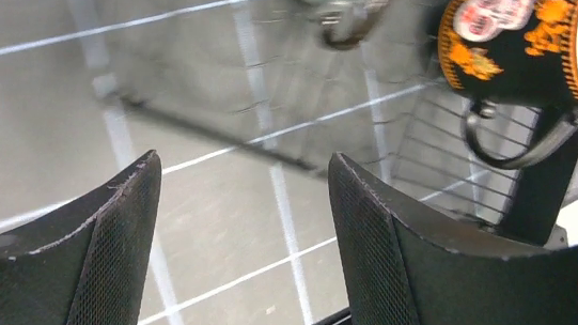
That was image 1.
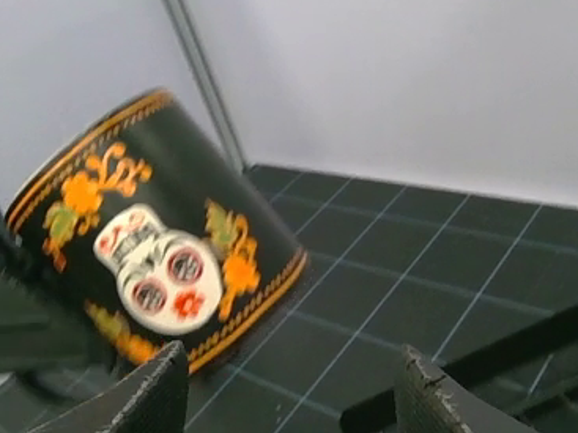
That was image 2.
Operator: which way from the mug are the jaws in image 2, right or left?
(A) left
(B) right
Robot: (B)
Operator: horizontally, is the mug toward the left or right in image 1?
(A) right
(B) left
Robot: (A)
